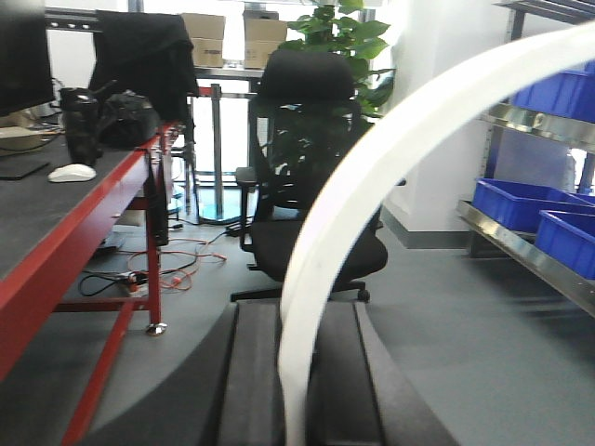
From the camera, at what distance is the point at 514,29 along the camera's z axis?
7.117 feet

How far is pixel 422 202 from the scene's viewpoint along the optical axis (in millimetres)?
2509

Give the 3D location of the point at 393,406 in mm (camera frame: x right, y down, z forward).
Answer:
(17, 33, 74)

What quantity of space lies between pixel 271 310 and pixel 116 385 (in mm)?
1662

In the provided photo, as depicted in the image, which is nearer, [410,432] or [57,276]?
[410,432]

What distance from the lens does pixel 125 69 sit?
5.883 ft

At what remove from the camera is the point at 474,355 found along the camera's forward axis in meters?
1.780

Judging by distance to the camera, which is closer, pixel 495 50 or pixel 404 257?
pixel 495 50

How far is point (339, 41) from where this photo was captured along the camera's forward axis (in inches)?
105.15

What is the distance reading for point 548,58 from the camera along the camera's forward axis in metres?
0.078

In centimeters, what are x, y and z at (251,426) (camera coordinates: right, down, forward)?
(-0.6, 3.5, 7.2)

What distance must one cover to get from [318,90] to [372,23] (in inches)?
39.11

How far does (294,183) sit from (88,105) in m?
0.926

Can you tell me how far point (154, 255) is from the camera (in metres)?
1.717

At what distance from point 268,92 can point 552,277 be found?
132.9 cm

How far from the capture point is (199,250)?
2.485 meters
